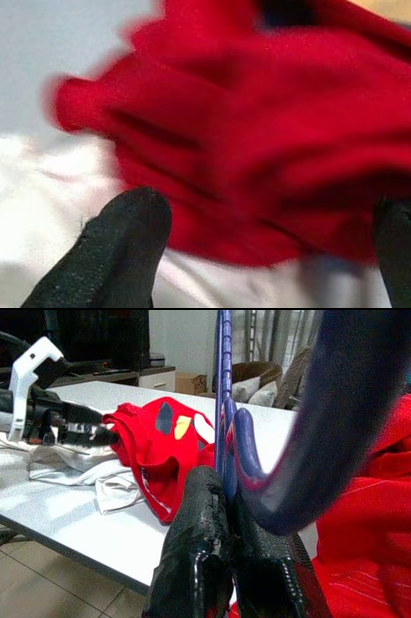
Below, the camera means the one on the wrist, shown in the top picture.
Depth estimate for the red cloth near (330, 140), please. The camera is 9.3 centimeters from the red cloth near (330, 140).
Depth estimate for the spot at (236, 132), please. The camera is 10.4 centimeters from the spot at (236, 132).
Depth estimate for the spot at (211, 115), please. The camera is 11.3 centimeters from the spot at (211, 115).
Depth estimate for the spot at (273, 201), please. The camera is 11.0 centimeters from the spot at (273, 201).
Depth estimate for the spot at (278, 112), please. The camera is 10.1 centimeters from the spot at (278, 112).
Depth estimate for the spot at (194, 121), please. The camera is 11.8 centimeters from the spot at (194, 121).
